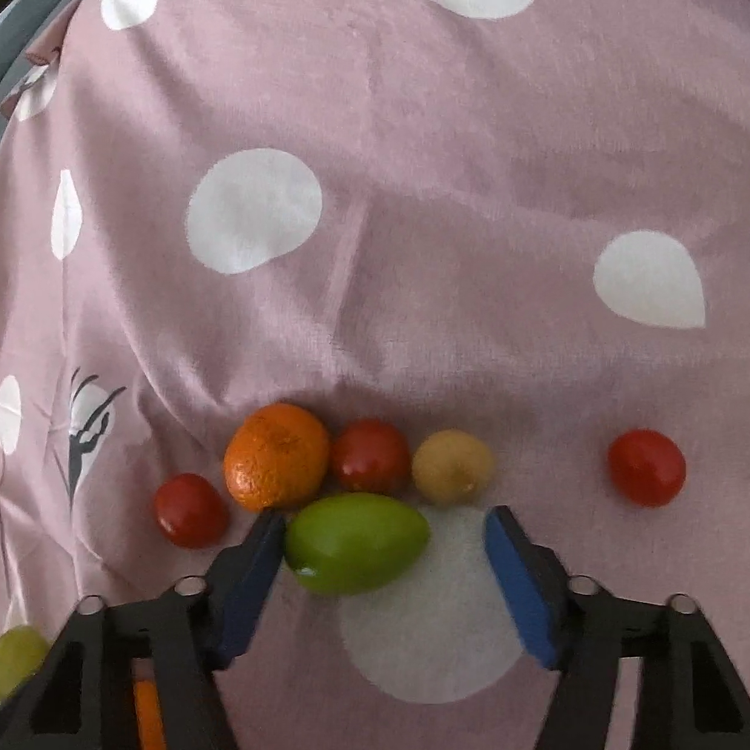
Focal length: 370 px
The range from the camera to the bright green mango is 10.1 cm.
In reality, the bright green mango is 4.3 cm wide.
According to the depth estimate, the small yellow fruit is 11.4 cm from the camera.
